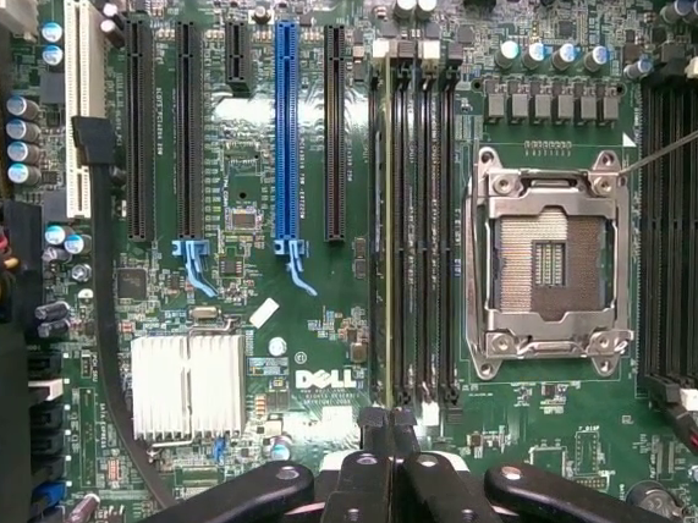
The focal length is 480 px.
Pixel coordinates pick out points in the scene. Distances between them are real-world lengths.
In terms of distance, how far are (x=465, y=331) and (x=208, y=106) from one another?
0.148 m

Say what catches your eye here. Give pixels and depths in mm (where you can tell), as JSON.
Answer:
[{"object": "empty processor socket", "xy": [547, 259], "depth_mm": 212}, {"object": "thin green ram stick", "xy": [388, 210]}]

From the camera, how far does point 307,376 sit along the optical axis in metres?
0.211

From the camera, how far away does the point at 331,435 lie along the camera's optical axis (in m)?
0.212

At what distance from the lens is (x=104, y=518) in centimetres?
20.9

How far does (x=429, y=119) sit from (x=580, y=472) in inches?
6.91

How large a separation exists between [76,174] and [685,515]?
307 mm

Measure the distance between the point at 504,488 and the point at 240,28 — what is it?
0.625 ft

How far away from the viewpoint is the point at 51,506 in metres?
0.207

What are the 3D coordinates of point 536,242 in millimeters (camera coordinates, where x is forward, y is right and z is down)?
(211, 83, -8)

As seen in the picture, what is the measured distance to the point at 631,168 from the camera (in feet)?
0.657

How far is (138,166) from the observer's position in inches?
7.96

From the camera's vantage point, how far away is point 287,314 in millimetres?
210

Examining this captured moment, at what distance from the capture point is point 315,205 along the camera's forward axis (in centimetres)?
21.0

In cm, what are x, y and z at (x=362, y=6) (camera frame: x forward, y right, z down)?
(21.0, 0.6, -11.1)
